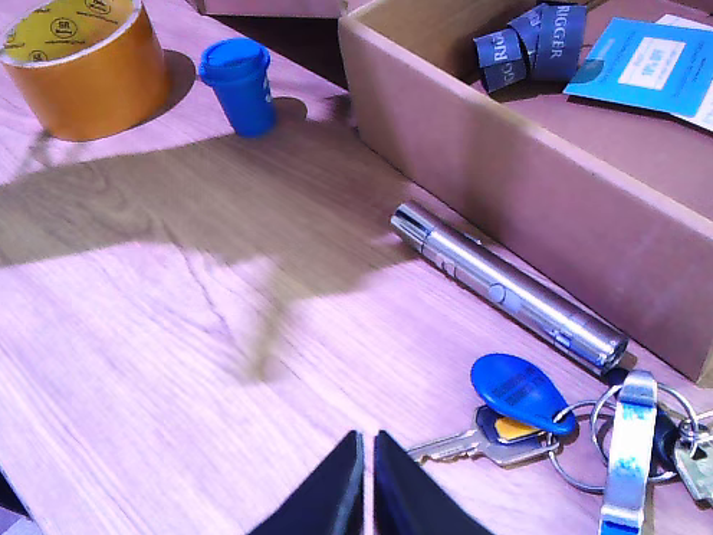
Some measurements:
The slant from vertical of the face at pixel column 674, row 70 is 88°.
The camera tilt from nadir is 43°.
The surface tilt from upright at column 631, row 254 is 1°.
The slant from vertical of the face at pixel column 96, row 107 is 9°.
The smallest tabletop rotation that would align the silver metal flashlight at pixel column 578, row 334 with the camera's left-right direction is 49°.
